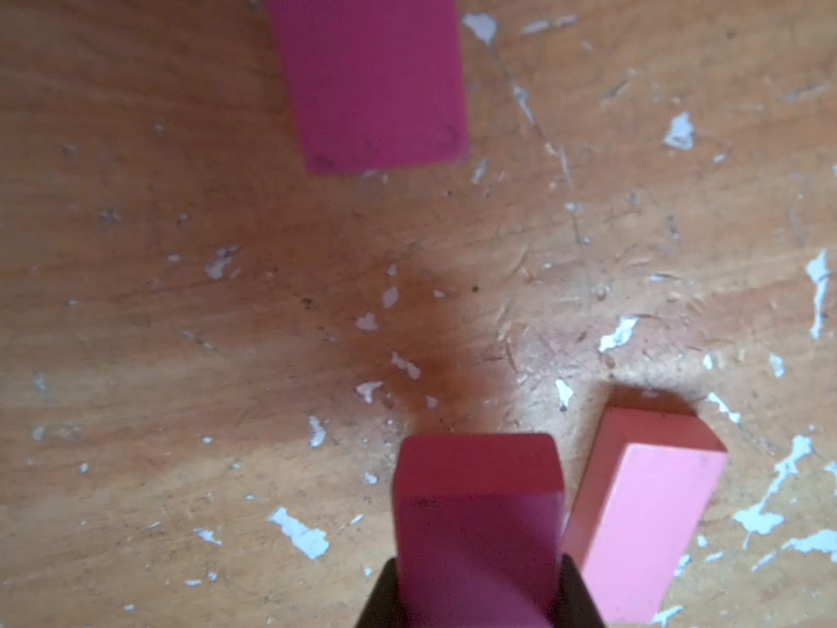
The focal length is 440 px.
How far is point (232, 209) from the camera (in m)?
0.088
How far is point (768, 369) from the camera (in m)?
0.119
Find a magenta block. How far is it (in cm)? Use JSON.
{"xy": [478, 488], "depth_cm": 7.2}
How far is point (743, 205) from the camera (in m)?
0.101
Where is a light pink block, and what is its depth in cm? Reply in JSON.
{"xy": [656, 459], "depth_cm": 10.7}
